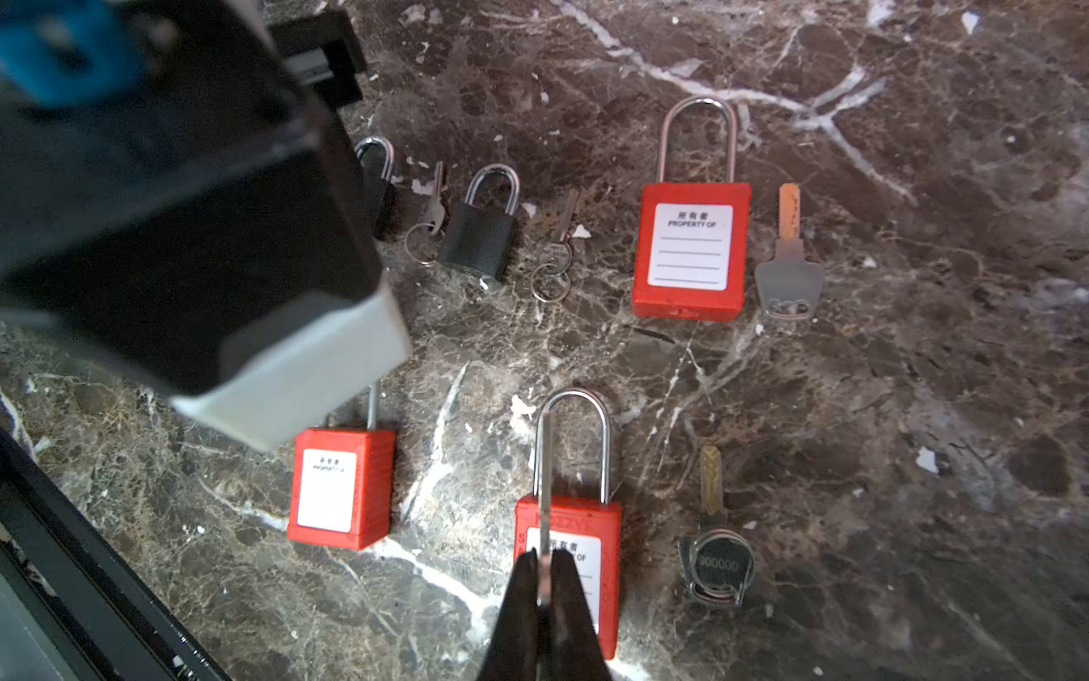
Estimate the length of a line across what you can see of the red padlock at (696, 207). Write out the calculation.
Real size ≈ 3.8 cm
Edge pixels: (642, 203), (748, 211)
Apparent size = √((748 − 642)² + (211 − 203)²) = 106 px
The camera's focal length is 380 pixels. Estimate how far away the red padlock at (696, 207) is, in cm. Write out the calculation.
Distance from the camera = focal length × real size / apparent size = 380 × 3.8 / 106 = 13.6 cm
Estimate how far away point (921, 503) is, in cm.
13.1
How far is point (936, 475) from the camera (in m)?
0.131
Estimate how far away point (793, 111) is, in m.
0.159
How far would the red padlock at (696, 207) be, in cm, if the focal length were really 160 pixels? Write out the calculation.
Distance from the camera = focal length × real size / apparent size = 160 × 3.8 / 106 = 5.7 cm
